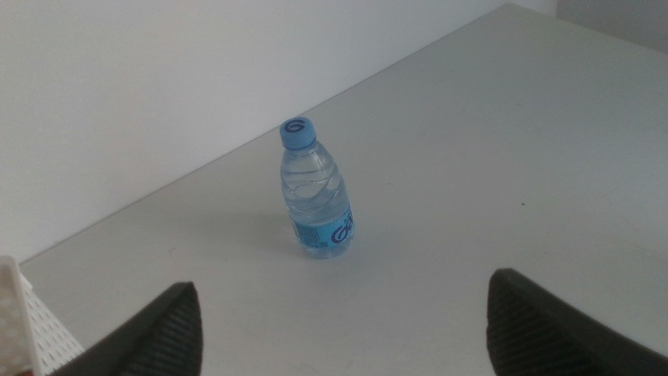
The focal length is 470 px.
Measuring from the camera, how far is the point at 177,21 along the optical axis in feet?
1.812

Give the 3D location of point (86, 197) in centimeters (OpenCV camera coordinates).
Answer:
(-32.5, 1.0, 60.9)

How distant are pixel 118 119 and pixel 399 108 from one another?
1.233 feet

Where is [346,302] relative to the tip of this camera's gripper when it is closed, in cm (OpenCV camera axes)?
(0.3, 8.6, 36.2)

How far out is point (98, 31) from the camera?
1.678 ft

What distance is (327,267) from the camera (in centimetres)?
51.6

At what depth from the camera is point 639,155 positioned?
54.0 cm

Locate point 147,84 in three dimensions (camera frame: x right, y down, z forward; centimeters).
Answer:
(-23.1, -12.8, 57.2)

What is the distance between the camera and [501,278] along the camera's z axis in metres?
0.110

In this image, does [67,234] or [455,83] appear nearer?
[67,234]

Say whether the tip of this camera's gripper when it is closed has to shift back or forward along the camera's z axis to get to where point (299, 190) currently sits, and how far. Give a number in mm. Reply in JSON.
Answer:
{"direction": "forward", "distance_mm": 335}

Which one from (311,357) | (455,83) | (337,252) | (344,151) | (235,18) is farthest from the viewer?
(455,83)

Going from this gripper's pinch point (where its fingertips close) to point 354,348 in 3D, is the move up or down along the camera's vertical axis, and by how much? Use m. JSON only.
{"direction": "down", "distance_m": 0.120}

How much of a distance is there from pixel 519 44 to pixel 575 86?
138 millimetres

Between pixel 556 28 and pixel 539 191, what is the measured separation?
1.190 ft

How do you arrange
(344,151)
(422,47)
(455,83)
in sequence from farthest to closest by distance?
(422,47)
(455,83)
(344,151)

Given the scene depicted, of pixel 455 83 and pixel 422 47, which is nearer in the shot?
pixel 455 83

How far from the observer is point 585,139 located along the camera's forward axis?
574mm

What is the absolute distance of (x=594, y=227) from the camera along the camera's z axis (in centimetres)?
48.6

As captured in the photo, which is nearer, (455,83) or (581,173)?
(581,173)

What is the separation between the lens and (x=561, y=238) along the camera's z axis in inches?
19.03

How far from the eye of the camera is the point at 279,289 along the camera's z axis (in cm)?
50.9

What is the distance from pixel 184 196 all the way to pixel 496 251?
0.411 metres

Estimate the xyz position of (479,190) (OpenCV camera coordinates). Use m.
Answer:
(0.163, 0.001, 0.550)

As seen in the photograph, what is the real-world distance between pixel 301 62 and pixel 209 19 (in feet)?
0.491

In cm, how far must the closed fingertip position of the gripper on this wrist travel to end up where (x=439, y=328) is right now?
34.9

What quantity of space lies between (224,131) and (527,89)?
430mm
